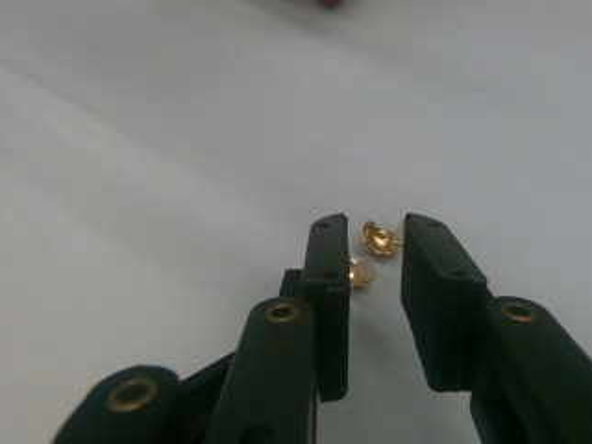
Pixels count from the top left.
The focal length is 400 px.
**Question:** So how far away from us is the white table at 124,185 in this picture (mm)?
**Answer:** 138 mm.

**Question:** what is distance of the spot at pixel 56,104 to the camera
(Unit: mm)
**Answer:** 153 mm.

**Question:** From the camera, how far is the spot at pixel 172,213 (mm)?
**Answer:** 135 mm.

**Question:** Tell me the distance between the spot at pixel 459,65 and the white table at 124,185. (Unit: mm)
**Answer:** 151 mm.

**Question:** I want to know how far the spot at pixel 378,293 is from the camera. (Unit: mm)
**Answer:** 126 mm.

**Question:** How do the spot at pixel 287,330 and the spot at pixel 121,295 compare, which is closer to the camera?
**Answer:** The spot at pixel 287,330.

